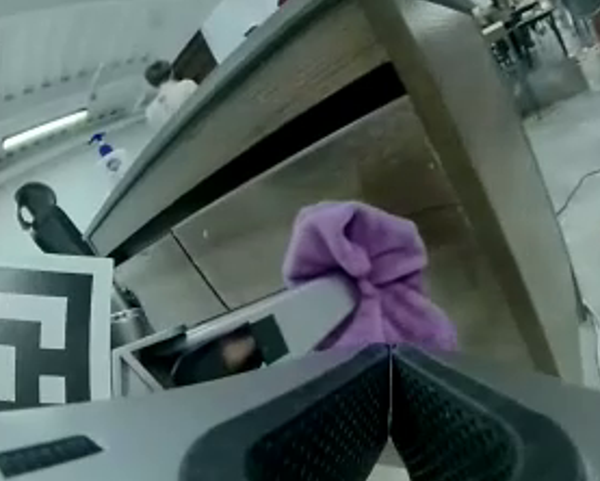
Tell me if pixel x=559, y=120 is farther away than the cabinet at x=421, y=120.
Yes
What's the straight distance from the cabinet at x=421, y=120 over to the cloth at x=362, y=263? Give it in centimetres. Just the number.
9.2
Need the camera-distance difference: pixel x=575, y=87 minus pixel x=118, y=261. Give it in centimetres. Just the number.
110.3
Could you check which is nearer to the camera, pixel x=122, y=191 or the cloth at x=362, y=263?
cloth at x=362, y=263
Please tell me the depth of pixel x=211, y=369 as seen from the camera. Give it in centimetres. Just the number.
13.6
